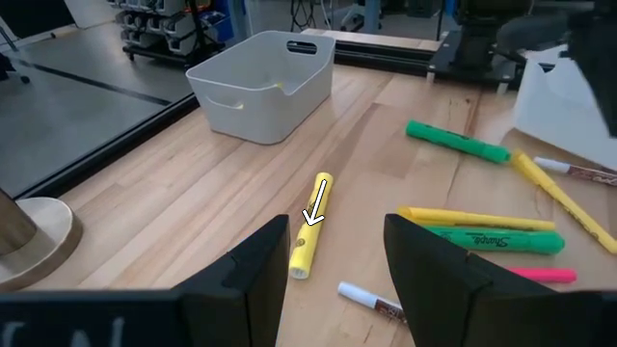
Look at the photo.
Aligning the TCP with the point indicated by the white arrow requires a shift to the left.
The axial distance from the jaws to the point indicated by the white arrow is 153 millimetres.
